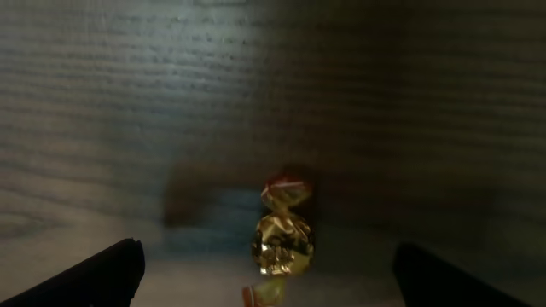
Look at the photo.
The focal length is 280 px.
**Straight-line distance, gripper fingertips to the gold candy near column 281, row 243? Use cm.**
0.4 cm

